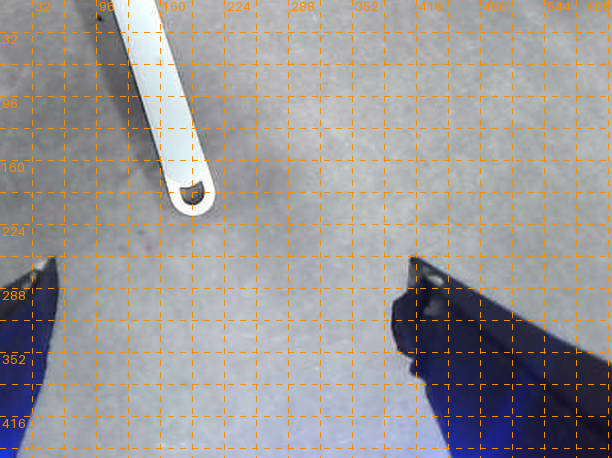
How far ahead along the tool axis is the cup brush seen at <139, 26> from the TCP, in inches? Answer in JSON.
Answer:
{"estimate_in": 7.2}
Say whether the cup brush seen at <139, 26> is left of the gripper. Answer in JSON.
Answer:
{"estimate": true}
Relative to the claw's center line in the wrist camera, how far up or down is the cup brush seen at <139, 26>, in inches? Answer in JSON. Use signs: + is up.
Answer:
{"up_in": 0.7}
